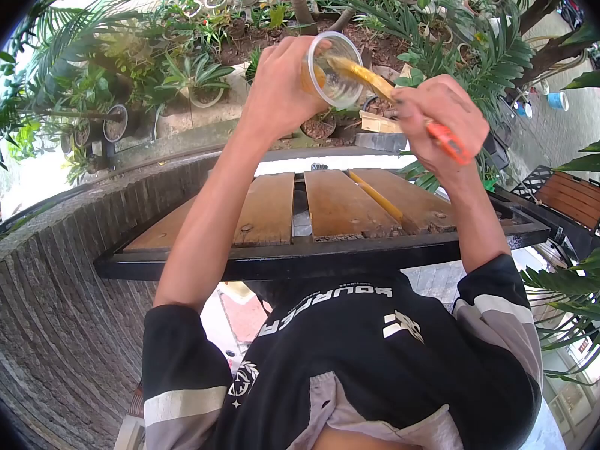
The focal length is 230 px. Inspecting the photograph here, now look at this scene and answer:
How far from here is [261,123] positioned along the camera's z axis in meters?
0.21

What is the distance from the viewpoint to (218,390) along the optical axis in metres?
0.18

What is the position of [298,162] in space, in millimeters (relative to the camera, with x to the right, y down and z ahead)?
(-5, -270, 970)

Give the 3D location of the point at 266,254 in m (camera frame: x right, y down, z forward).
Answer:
(-0.043, 0.037, 0.295)

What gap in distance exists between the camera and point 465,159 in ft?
0.43

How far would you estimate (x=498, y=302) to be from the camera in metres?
0.18

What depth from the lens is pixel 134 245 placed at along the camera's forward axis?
33.4 centimetres

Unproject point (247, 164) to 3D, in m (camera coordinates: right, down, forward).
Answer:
(-0.052, -0.060, 0.220)

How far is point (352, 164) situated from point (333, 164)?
88mm

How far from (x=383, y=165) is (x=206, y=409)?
3.119 feet

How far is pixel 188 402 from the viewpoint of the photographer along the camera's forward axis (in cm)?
14.9

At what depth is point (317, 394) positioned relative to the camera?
0.16 m

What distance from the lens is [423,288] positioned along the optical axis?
1600mm

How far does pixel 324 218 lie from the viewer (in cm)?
38.3

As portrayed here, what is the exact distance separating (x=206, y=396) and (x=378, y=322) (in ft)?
0.64
